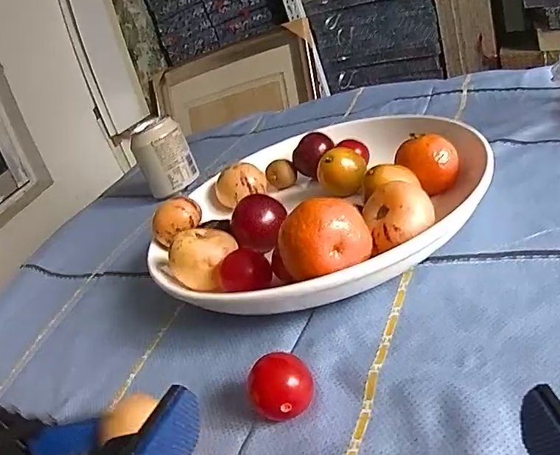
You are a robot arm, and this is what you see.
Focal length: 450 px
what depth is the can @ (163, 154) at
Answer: Estimated at 51.9 cm.
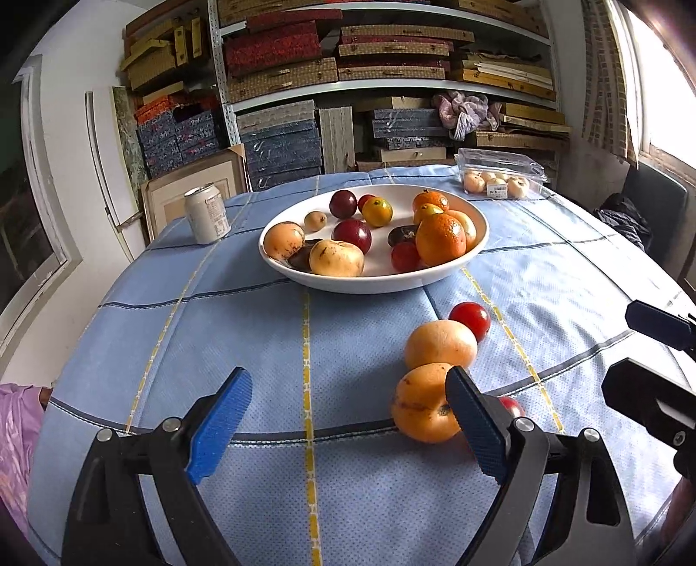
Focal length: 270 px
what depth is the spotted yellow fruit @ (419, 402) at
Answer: Estimated at 11.9 cm.
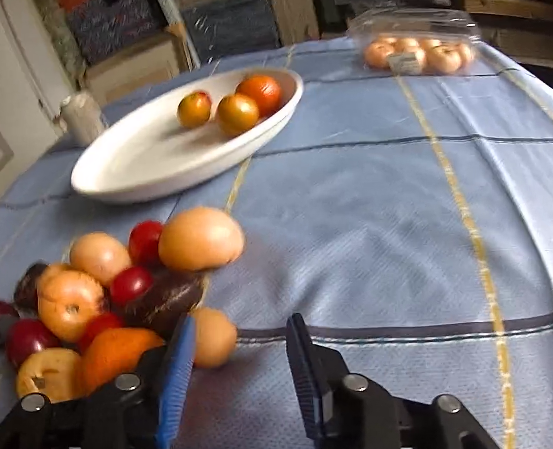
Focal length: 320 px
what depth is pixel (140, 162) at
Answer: Estimated at 31.8 cm.
